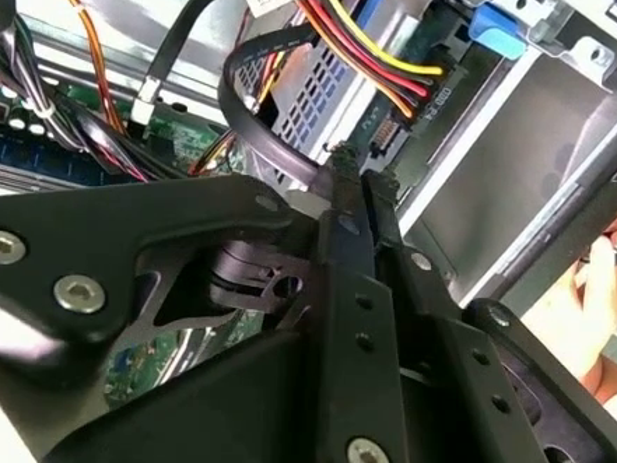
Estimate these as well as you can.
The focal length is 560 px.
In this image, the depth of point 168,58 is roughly 236 mm.
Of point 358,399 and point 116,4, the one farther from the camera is point 116,4.
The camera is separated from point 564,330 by 481 mm.
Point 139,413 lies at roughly 66 mm from the camera.
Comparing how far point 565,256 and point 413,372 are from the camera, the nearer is point 413,372.
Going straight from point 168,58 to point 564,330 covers 407 mm.
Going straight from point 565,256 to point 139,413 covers 183 mm.
